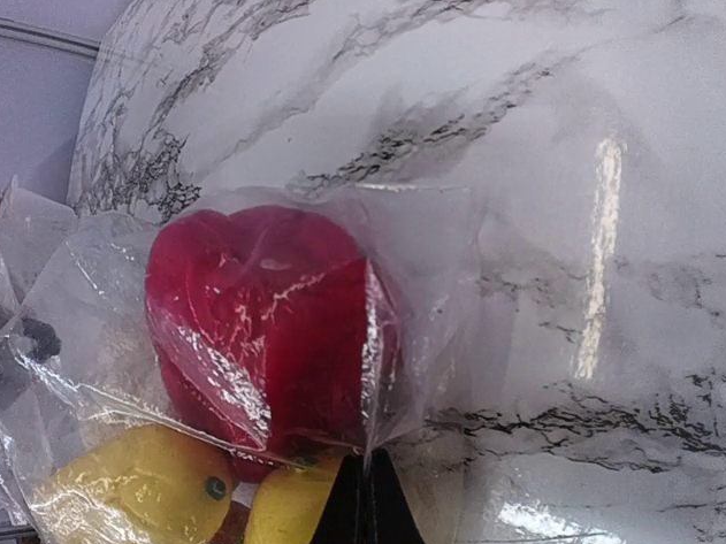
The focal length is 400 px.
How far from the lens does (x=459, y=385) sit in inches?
4.61

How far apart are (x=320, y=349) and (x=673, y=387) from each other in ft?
0.305

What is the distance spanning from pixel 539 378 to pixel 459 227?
0.167 ft

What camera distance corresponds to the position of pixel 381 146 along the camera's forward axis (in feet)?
0.455

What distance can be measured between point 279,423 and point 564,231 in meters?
0.090

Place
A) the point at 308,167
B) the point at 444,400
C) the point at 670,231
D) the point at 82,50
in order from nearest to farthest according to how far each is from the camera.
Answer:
the point at 670,231 → the point at 444,400 → the point at 308,167 → the point at 82,50

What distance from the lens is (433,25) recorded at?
12.5 centimetres

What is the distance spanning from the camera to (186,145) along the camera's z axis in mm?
237

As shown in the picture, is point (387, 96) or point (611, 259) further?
point (387, 96)

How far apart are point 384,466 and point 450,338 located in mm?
48

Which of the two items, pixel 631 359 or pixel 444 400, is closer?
pixel 631 359

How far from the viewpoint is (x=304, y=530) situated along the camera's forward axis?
0.276 ft

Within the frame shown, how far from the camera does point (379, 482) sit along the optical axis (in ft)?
0.251

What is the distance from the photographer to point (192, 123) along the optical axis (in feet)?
0.769

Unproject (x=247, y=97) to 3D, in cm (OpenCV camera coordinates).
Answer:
(-6.2, -9.4, 19.4)

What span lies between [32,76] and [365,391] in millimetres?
852

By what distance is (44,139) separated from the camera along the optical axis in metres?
0.549

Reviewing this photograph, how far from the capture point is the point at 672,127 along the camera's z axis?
0.079 metres

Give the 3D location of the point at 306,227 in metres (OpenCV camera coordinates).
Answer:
(-0.016, -0.013, 0.112)

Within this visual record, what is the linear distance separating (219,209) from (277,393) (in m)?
0.134

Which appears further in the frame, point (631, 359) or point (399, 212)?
point (399, 212)

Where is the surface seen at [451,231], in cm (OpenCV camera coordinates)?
(2.7, -1.2, 12.0)

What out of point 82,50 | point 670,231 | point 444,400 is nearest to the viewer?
point 670,231
